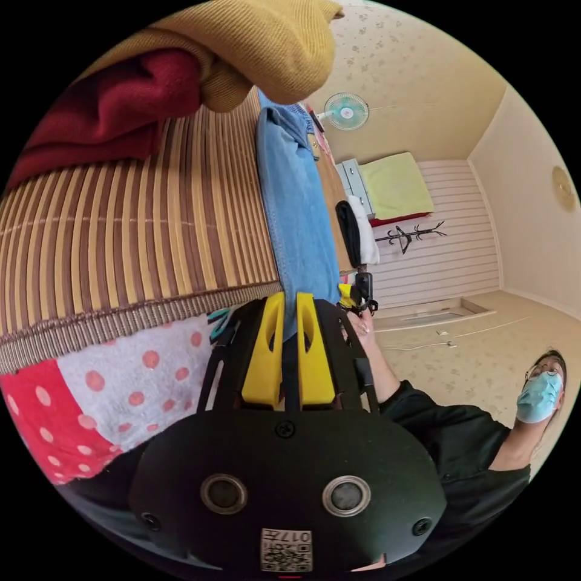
closer to camera (the spot at (170, 277) vs the spot at (231, 291)):
spot at (170, 277)
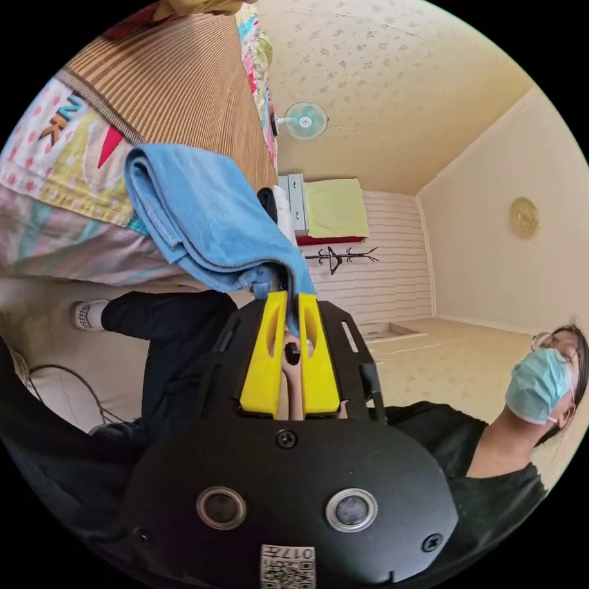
closer to camera (the spot at (414, 344) vs the spot at (329, 203)):
spot at (414, 344)
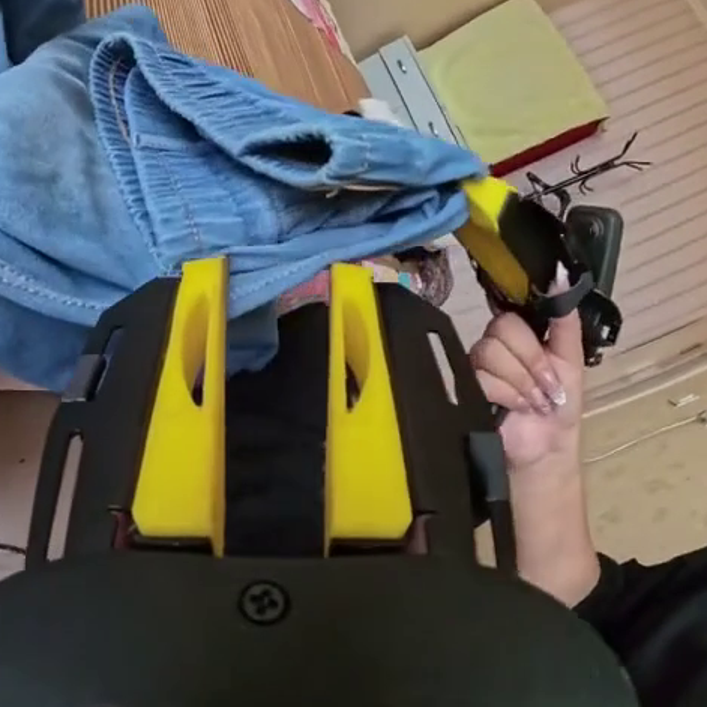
closer to camera (the spot at (406, 500) vs the spot at (361, 32)):
spot at (406, 500)
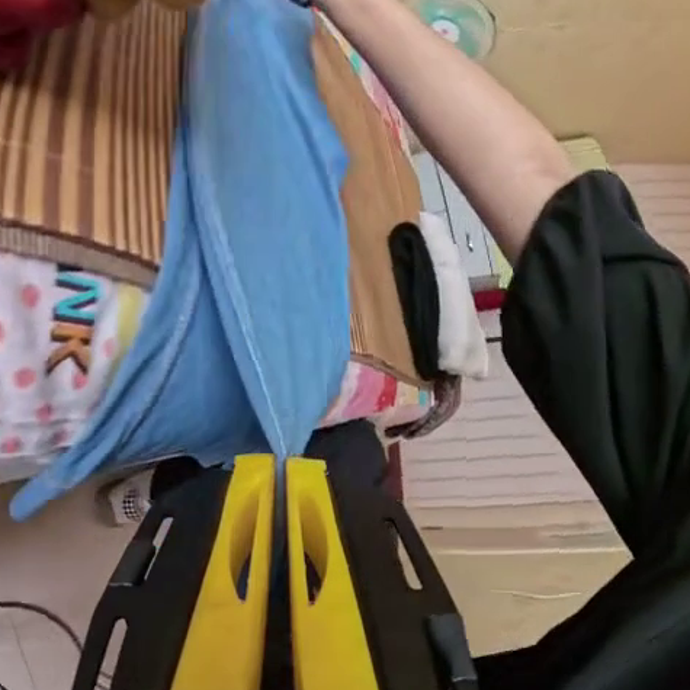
closer to camera (the spot at (384, 413) vs the spot at (437, 201)):
spot at (384, 413)
